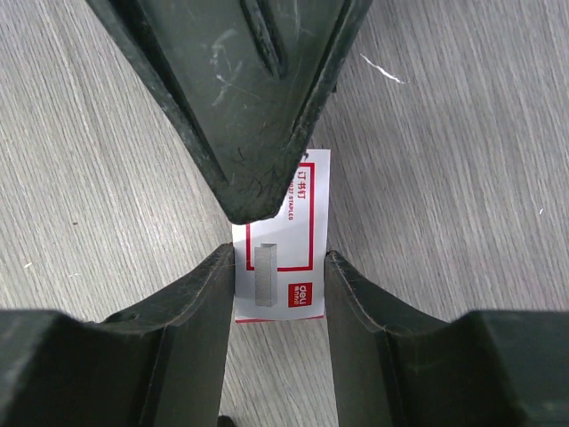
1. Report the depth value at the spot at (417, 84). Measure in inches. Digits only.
6.9
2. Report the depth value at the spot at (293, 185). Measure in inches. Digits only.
5.3
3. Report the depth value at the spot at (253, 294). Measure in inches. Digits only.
5.5
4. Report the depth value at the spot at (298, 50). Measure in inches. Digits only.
2.6
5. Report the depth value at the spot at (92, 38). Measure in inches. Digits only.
6.6
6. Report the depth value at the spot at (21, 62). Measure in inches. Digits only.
6.6
